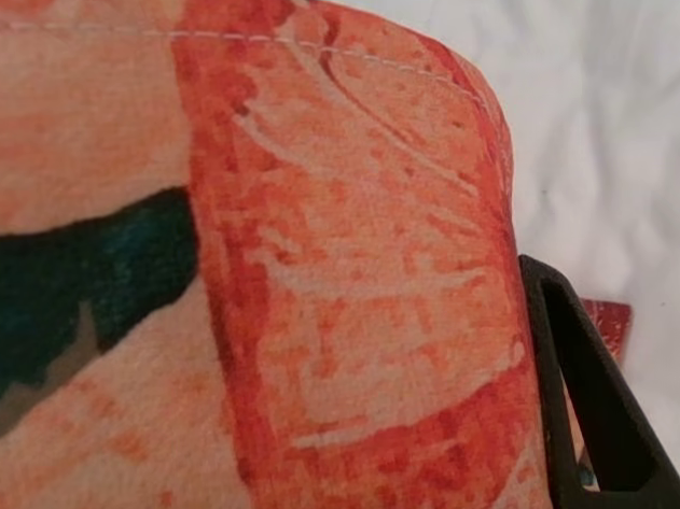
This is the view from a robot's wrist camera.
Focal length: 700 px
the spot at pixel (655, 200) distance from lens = 11.5 inches
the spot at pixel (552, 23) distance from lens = 12.3 inches
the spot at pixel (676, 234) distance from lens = 11.2 inches
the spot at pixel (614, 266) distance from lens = 11.3 inches
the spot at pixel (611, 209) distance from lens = 11.6 inches
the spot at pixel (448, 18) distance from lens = 13.2 inches
